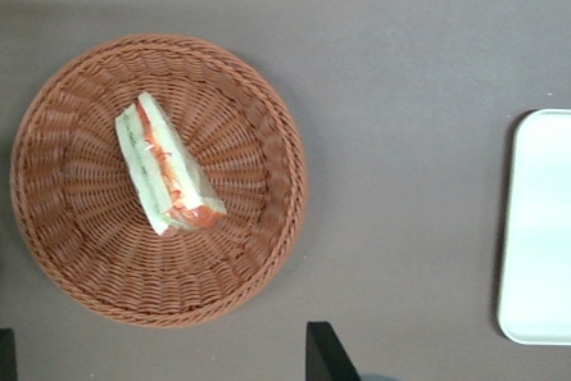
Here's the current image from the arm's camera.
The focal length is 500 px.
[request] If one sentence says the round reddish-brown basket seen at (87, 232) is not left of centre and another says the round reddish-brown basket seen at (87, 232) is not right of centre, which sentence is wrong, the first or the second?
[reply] the first
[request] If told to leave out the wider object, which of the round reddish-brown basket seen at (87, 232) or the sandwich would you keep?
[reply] the sandwich
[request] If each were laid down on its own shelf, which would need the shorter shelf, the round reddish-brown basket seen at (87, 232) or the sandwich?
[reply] the sandwich
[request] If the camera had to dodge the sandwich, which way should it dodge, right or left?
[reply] right
